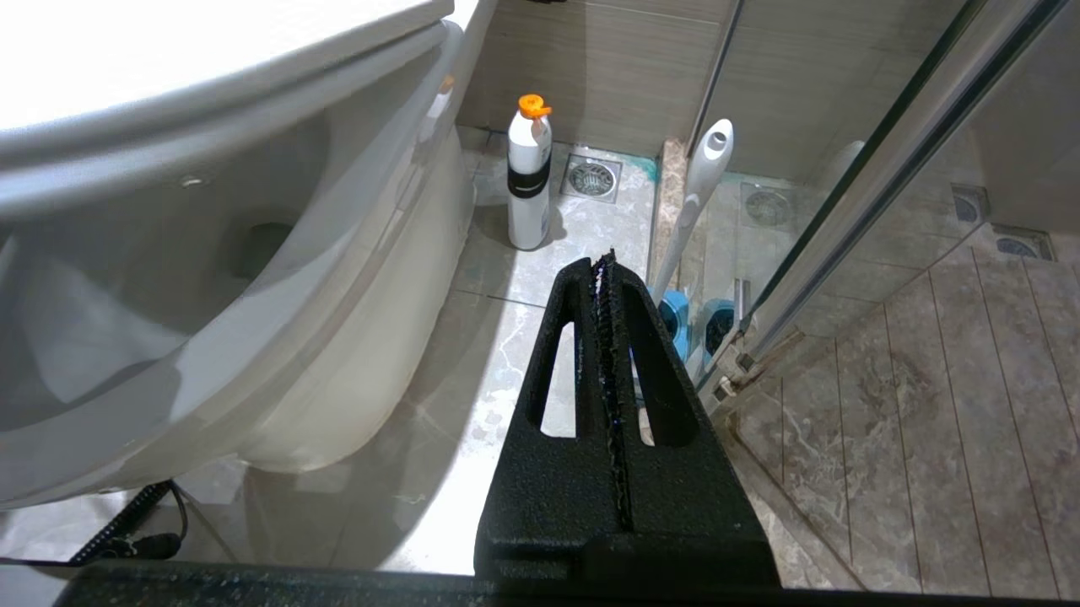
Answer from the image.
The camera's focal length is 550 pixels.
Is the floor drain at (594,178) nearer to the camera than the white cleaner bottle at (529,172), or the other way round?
The white cleaner bottle.
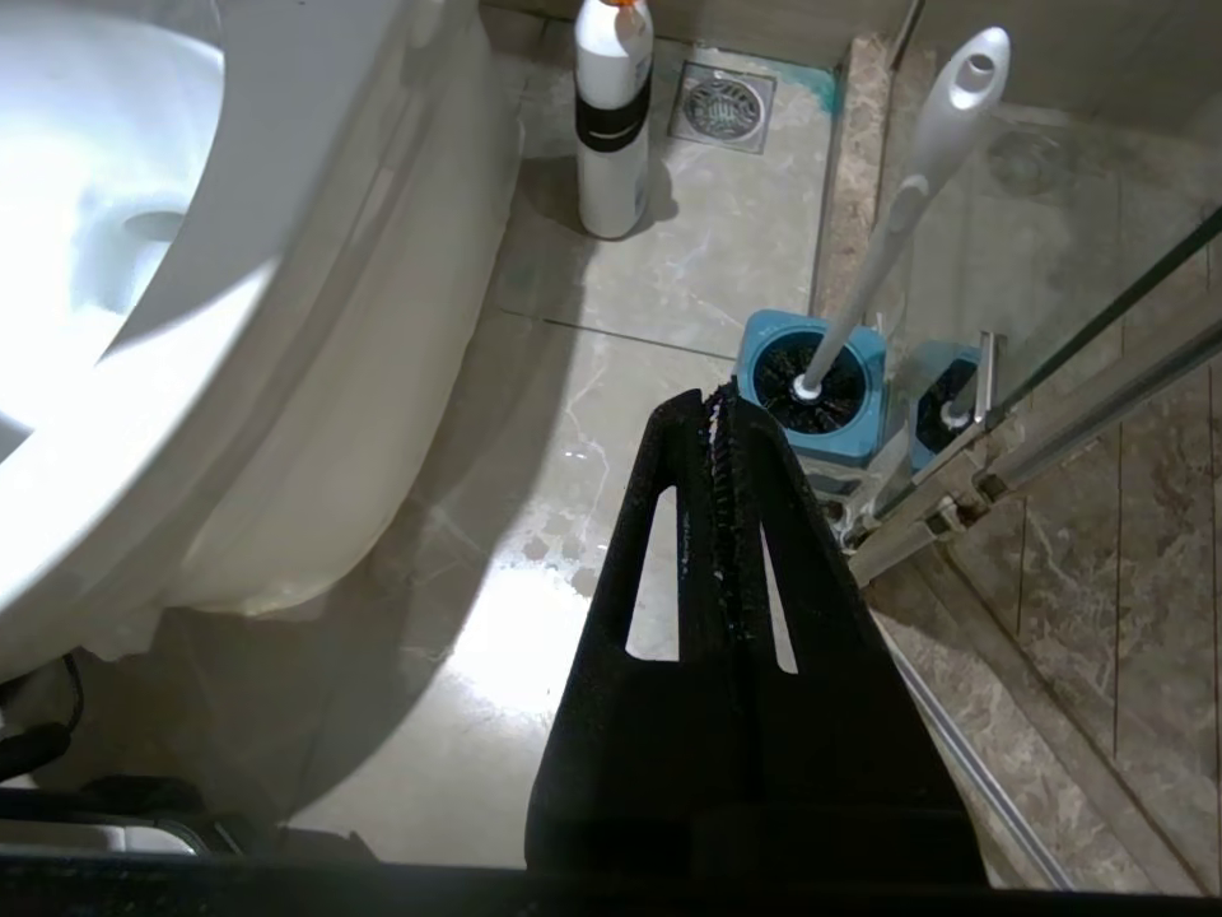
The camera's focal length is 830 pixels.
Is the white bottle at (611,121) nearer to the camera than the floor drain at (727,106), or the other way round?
The white bottle.
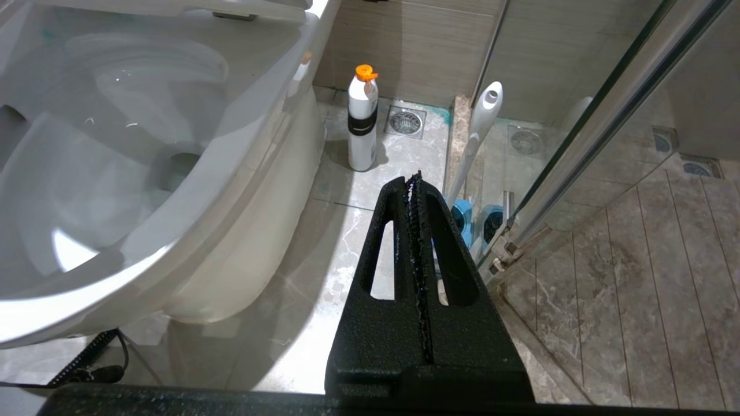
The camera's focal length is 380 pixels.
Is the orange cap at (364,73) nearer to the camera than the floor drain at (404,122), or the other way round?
The orange cap.
